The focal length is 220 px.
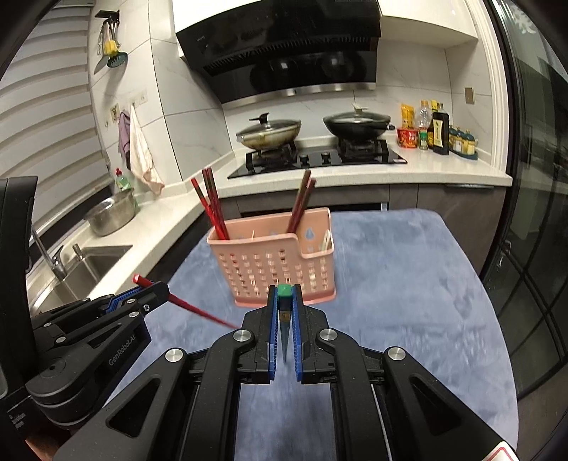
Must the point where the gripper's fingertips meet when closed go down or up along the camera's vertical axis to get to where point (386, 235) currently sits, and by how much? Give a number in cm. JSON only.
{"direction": "up", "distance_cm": 4.3}

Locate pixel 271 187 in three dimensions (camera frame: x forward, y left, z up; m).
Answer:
(0.802, 0.052, 0.188)

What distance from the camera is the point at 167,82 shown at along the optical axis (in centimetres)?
66.4

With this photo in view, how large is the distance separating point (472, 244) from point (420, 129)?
0.66 metres

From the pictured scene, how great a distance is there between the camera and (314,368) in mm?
63

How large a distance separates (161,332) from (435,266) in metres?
0.57

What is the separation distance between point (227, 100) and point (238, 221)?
1.09 meters

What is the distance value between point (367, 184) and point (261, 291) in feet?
1.91

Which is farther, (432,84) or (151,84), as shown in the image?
(432,84)

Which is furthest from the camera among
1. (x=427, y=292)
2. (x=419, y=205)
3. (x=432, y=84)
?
(x=432, y=84)

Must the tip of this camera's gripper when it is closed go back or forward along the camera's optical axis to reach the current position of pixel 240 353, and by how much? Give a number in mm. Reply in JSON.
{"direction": "back", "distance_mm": 59}

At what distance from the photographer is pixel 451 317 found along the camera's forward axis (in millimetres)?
273

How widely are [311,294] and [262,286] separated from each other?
83 mm

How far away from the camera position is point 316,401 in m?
0.23

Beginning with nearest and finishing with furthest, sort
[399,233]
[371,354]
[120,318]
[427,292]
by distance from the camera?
1. [371,354]
2. [120,318]
3. [427,292]
4. [399,233]

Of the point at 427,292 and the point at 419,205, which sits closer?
the point at 427,292

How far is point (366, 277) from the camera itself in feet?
1.30

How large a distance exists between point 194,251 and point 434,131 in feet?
3.88

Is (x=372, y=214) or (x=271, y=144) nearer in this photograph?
(x=372, y=214)

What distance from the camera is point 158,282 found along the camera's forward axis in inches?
6.18

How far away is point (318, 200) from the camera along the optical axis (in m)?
0.81

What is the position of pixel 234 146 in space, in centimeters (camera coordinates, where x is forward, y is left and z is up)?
(131.5, 33.2, 59.4)

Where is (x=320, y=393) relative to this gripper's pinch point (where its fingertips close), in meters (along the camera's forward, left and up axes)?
(0.109, -0.046, -0.169)

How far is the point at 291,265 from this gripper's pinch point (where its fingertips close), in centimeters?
19.7

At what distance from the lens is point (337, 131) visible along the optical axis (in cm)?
89.2

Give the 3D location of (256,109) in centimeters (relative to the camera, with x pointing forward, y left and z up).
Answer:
(115.7, 17.2, 78.1)

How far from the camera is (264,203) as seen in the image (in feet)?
2.80
